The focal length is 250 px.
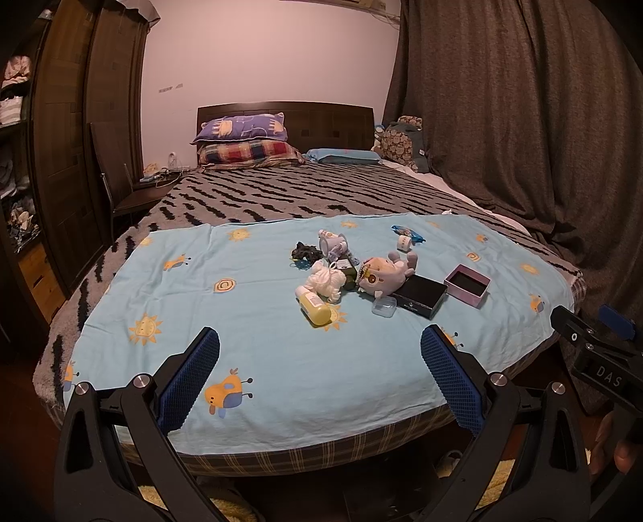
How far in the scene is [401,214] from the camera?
0.764 m

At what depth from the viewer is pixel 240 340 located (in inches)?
12.30

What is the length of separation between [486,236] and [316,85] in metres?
1.812

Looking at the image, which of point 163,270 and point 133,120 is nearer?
point 163,270

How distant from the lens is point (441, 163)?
145.5 centimetres

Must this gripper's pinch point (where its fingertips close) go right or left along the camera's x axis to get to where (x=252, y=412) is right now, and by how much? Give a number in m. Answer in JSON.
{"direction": "left", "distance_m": 0.077}

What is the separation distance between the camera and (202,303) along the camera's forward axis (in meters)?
0.372

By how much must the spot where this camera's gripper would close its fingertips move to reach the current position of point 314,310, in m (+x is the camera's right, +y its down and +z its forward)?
(-0.011, 0.037, 0.210)

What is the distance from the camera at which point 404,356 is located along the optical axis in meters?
0.296

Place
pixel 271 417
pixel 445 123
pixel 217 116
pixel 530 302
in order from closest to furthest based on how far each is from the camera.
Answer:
pixel 271 417, pixel 530 302, pixel 445 123, pixel 217 116

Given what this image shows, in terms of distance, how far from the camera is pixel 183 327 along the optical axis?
32.0 cm

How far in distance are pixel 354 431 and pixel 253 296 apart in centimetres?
25.9

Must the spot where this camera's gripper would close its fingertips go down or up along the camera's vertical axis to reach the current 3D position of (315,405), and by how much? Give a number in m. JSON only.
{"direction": "down", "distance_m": 0.131}

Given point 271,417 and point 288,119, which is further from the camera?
point 288,119

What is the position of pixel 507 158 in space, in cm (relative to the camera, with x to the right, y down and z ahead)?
(94.7, -51.3, 92.2)

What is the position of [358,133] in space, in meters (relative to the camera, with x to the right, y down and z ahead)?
(0.311, -1.084, 1.926)

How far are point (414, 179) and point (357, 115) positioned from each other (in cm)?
90.2

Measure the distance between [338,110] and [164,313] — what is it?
2.037m

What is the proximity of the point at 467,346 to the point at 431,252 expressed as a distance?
281 millimetres

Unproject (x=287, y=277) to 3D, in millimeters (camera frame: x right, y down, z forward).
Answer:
(-64, 34, 452)

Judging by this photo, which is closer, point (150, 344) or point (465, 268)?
point (150, 344)

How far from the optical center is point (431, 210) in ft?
2.898

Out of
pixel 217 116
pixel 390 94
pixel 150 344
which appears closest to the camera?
pixel 150 344

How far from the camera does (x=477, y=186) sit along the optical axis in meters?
1.164

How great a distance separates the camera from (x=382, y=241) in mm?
590

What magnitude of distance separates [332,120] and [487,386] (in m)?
2.137

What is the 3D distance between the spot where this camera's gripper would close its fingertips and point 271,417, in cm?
17.8
